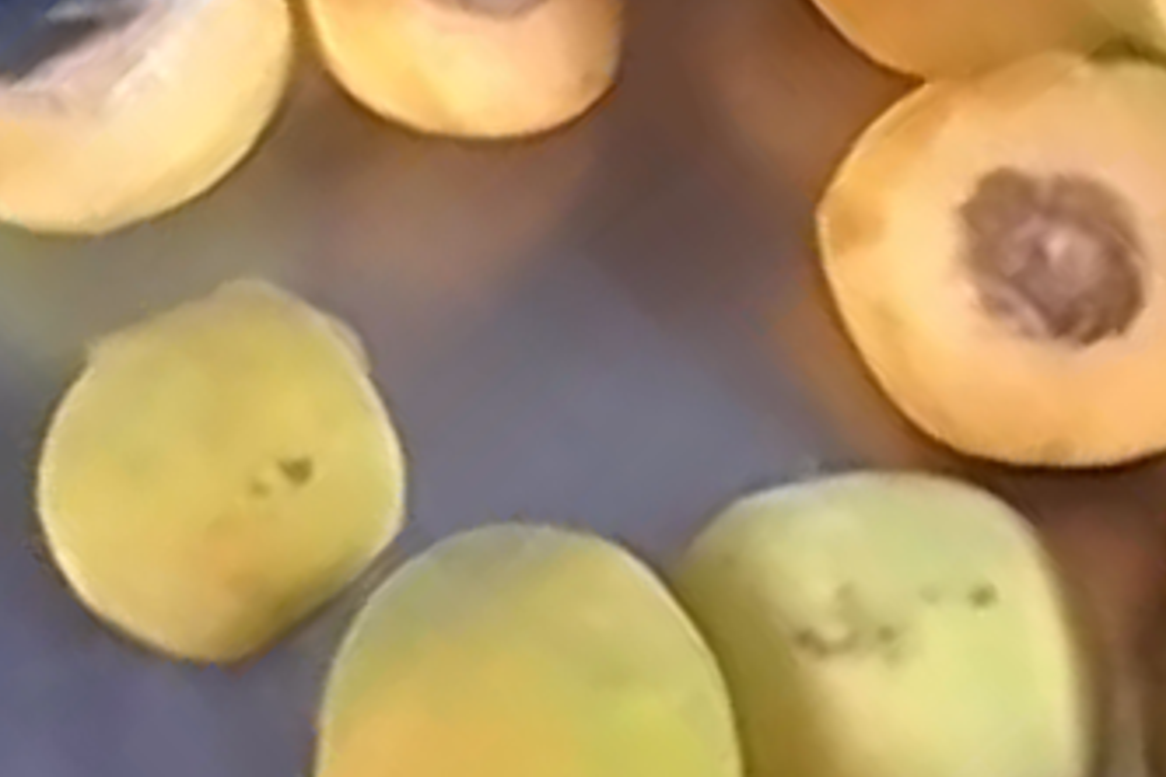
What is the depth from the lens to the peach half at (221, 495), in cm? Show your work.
Opposite edges: (226, 286), (224, 666)
Physical size across the view ≈ 5.9 cm
Size in pixels = √((226 - 224)² + (666 - 286)²) = 380 px
Focal length ≈ 2380 px
Depth = focal length × physical size / size in pixels = 2380 × 5.9 / 380 = 37.0 cm
